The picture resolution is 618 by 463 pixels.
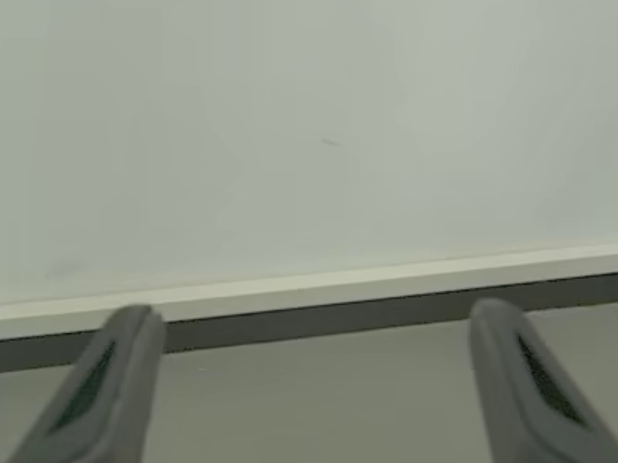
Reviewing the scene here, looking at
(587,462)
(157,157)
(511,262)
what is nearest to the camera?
(587,462)

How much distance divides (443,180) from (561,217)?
123 millimetres

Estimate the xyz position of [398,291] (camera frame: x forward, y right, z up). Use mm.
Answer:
(632, 75, -51)

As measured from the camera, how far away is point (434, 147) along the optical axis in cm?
56.6

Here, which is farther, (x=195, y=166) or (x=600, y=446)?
(x=195, y=166)

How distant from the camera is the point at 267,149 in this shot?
1.757 feet

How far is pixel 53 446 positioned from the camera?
0.08 meters

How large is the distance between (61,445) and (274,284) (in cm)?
53.2

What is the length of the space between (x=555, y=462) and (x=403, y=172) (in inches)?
19.73

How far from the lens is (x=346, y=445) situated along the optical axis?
0.58 metres

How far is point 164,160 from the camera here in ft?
1.72

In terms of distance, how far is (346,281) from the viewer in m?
0.62

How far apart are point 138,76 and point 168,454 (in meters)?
0.28

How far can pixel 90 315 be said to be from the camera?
1.907 feet

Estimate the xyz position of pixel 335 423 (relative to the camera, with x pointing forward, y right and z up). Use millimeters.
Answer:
(593, 21, -152)

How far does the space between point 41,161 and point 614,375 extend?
1.623 feet

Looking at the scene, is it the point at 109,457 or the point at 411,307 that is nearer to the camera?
the point at 109,457

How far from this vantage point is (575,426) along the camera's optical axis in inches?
3.29

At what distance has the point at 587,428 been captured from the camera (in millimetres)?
83

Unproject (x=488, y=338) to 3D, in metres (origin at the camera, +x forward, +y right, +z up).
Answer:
(0.099, 0.024, -0.014)

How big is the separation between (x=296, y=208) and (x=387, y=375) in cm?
16.8

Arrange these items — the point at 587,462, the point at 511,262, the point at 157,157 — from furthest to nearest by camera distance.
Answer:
the point at 511,262 > the point at 157,157 > the point at 587,462
